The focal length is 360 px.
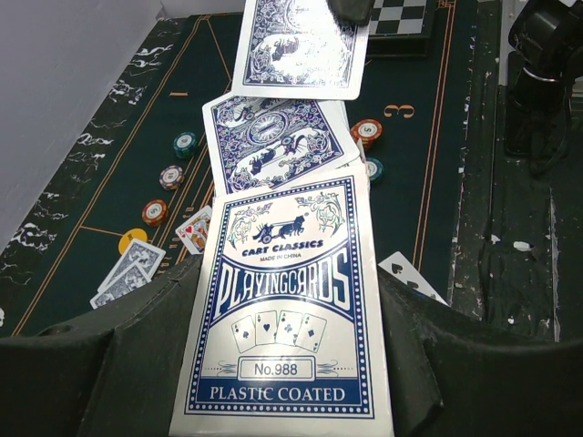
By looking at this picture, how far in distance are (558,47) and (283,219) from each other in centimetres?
43.8

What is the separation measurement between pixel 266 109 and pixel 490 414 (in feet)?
0.503

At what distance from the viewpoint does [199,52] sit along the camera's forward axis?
748mm

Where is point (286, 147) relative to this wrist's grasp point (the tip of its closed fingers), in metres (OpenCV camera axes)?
(0.003, -0.050, 0.005)

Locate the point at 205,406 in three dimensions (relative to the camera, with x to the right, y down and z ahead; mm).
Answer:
(-24, 55, 105)

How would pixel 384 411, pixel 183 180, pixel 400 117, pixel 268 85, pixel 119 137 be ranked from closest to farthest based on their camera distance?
pixel 384 411 → pixel 268 85 → pixel 400 117 → pixel 183 180 → pixel 119 137

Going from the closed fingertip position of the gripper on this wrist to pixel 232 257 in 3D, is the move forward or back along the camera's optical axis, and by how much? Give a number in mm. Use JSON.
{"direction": "back", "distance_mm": 19}

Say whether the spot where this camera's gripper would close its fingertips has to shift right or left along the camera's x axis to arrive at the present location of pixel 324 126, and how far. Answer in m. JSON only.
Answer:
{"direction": "right", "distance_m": 0.019}

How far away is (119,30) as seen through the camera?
772 mm

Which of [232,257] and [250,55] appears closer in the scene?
[232,257]

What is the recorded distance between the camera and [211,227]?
14.3cm

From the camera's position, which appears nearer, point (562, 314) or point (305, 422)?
point (305, 422)

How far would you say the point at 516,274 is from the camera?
1.312ft

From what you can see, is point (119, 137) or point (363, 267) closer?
point (363, 267)

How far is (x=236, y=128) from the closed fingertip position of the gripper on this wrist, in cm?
7.4

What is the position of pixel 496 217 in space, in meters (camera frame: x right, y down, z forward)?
(0.262, -0.005, 0.437)

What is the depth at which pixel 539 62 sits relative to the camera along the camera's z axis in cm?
40.7

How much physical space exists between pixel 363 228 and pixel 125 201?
0.555m

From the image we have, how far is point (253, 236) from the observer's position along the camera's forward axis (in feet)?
0.434

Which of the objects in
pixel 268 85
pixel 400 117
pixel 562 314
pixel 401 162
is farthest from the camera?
pixel 400 117

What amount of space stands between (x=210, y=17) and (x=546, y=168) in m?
0.732

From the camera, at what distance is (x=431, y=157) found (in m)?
0.494

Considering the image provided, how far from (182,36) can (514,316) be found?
816mm

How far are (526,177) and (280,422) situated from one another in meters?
0.483

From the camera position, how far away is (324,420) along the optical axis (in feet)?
0.317

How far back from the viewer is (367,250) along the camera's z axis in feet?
0.375

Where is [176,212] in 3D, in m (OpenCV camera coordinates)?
(-0.168, -0.014, 0.553)
